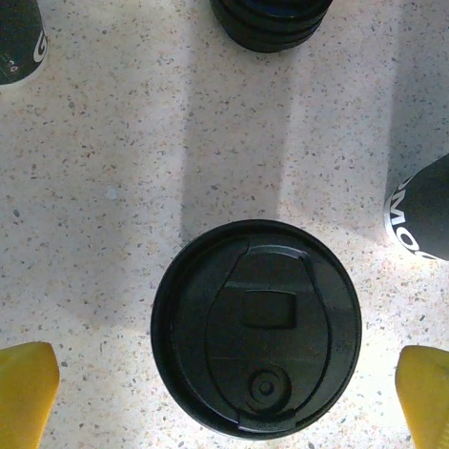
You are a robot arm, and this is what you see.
Say left or right: where is the takeout coffee at (x=255, y=327) relative to the gripper in the picture?
Answer:
right
Is a 6.5 cm forward movement of the gripper going to overshoot the takeout coffee at (x=255, y=327) with the fingertips?
Answer:
Yes.
